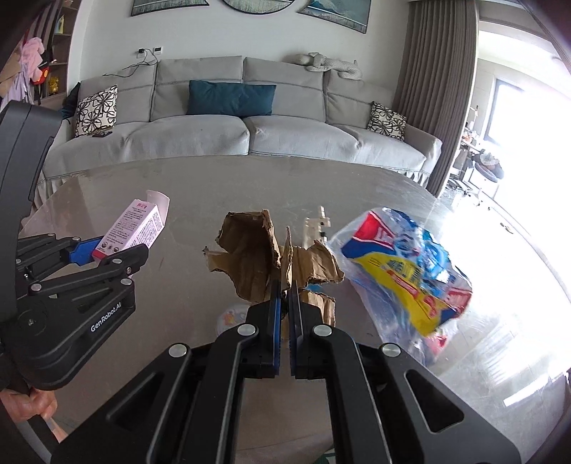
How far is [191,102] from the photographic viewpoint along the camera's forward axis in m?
1.267

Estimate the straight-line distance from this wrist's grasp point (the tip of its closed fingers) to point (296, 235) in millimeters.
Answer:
238

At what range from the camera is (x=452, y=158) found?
152.8cm

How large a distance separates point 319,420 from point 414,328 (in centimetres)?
12.3

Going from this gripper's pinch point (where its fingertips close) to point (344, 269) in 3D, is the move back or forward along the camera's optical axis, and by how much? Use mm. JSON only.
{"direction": "forward", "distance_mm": 120}

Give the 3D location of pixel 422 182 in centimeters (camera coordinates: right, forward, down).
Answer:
(128.5, 172.3, -48.6)

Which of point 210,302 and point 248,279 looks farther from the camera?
point 210,302

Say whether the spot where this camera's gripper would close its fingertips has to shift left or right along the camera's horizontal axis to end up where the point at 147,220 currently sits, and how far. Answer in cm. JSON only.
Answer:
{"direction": "left", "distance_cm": 11.4}

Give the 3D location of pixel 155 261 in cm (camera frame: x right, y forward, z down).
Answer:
(-18.4, 27.2, 3.7)

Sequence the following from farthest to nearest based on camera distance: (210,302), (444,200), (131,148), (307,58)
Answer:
(444,200), (307,58), (131,148), (210,302)

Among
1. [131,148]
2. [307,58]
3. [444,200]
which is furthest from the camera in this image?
[444,200]

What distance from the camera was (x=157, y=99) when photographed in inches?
48.77

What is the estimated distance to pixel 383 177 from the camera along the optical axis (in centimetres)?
69.3

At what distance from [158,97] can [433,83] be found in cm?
256.5

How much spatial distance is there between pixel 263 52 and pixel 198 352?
2179mm

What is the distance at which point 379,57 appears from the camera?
1647mm

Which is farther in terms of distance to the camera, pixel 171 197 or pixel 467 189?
pixel 467 189

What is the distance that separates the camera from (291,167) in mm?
608

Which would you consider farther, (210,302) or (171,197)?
(171,197)

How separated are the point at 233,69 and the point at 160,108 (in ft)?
2.157

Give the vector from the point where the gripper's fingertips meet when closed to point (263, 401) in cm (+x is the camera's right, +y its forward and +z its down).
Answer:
(-2.1, 3.1, 11.8)

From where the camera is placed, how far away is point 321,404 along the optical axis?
161mm

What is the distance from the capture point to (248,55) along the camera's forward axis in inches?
56.49

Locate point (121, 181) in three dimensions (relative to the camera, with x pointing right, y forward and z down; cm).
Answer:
(-42.4, 44.1, -13.9)

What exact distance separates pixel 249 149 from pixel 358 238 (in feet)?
3.572

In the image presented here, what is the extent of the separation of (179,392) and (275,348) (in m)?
0.036

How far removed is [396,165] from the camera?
1.506 meters
